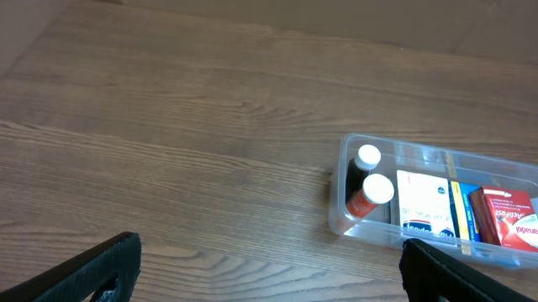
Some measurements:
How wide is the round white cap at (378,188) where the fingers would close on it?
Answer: 3.5 cm
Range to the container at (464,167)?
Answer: 40.7 cm
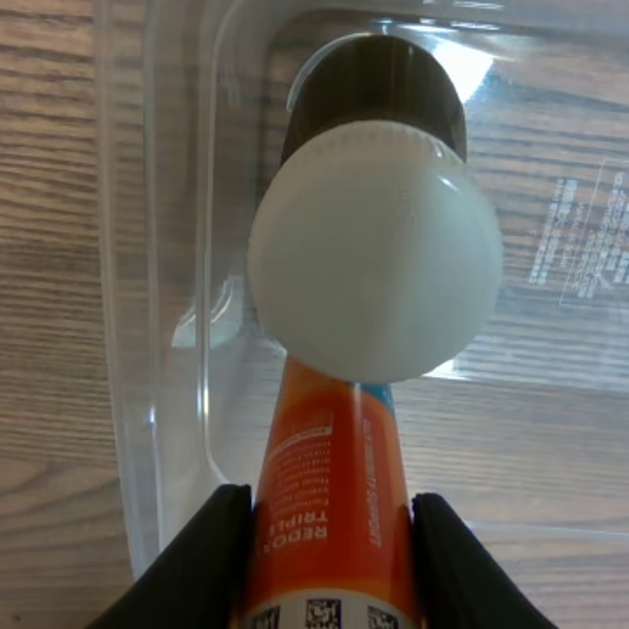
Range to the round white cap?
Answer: 6.1 cm
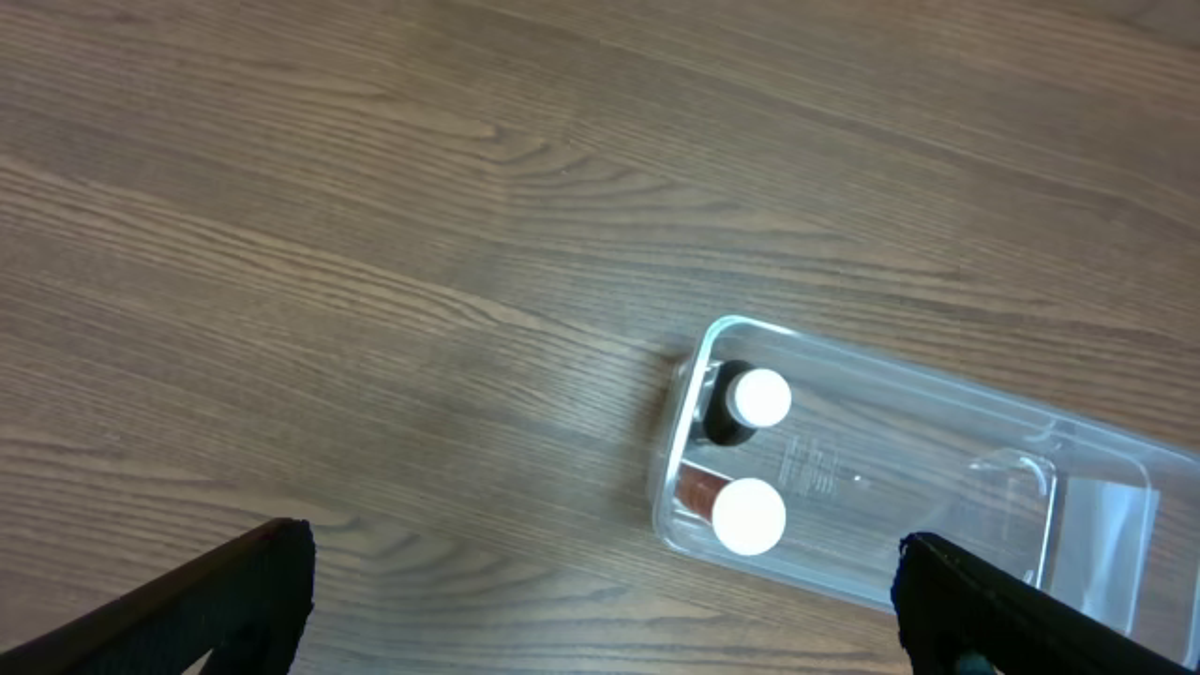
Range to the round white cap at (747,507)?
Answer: 28.0 cm
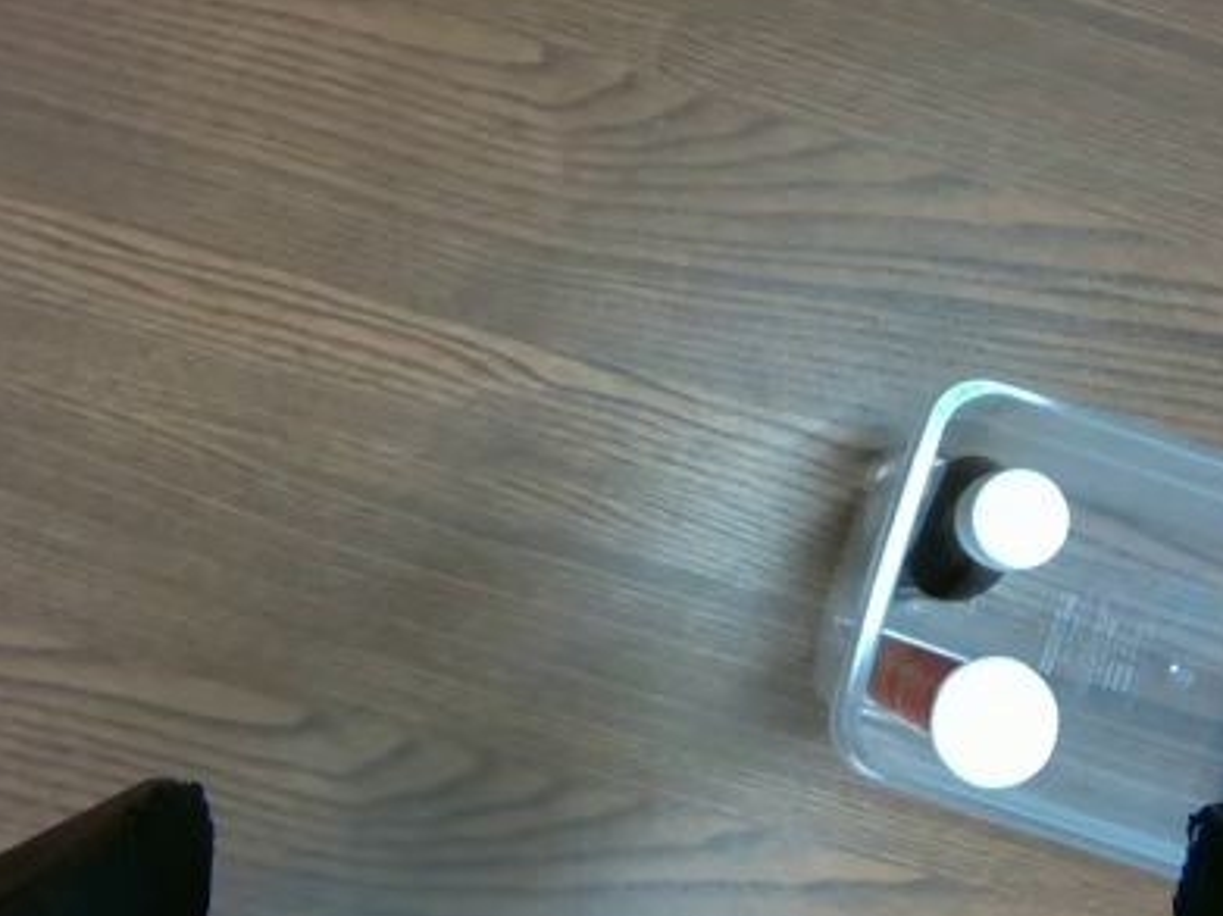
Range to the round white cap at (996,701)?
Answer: 27.2 cm
